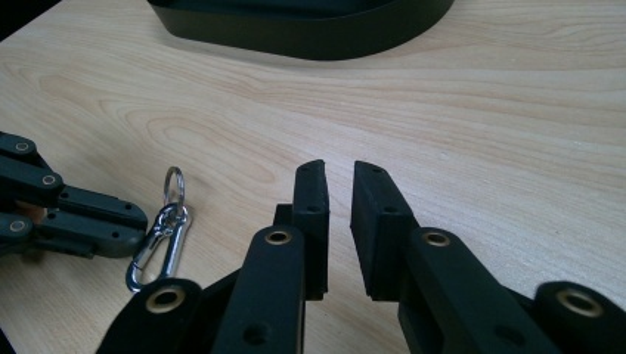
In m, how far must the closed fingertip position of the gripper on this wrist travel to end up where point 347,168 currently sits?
0.054

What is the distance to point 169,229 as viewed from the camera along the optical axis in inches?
6.51

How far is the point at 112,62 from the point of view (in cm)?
31.0

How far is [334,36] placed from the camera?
202mm

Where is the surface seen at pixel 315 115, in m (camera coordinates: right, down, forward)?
(0.002, -0.037, 0.192)

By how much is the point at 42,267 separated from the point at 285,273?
0.191 meters

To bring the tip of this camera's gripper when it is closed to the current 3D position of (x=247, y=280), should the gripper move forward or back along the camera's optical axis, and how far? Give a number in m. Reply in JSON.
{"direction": "back", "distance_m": 0.053}

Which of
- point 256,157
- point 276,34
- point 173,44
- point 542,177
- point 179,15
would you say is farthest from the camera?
point 173,44

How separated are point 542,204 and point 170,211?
0.173 meters

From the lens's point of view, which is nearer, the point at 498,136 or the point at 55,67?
the point at 498,136

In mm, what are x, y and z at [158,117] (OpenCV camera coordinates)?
(-113, -45, 235)

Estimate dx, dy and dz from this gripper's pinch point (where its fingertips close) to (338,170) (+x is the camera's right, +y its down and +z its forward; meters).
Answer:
(0.005, -0.012, 0.052)

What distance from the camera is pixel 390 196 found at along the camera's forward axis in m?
0.084

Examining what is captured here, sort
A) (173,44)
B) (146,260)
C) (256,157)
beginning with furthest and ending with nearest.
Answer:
1. (173,44)
2. (256,157)
3. (146,260)

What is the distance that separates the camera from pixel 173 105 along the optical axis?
23.9 centimetres

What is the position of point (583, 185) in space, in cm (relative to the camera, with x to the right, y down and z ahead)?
(11.1, 0.3, 12.9)

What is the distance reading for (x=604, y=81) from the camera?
15.4 centimetres

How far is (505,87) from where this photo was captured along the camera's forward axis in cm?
16.7

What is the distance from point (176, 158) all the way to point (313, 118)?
0.091 meters

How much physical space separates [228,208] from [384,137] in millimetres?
91

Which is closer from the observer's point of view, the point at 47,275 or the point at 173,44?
the point at 47,275

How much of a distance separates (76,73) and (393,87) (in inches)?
12.52

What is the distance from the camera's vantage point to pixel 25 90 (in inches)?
12.90

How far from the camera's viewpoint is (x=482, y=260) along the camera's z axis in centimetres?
12.3

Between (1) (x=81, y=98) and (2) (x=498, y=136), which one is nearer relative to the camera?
(2) (x=498, y=136)

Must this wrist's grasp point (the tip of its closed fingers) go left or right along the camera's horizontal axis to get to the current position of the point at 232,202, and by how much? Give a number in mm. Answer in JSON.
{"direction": "left", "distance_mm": 51}

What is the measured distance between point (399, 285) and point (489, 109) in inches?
4.83
